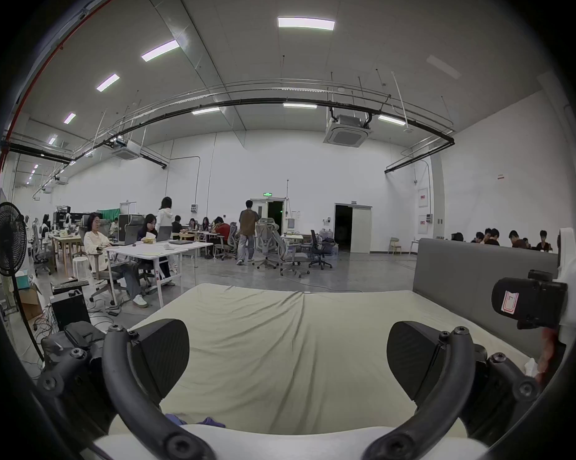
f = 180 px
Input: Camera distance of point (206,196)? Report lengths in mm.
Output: ~7281 millimeters
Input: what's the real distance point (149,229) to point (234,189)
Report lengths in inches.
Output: ~213.0 inches
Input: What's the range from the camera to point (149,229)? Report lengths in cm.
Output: ~212.7 centimeters
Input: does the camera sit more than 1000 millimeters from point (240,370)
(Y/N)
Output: N
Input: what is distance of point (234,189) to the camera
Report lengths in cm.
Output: ~725.4 centimeters
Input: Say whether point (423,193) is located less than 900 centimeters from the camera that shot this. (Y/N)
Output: Y
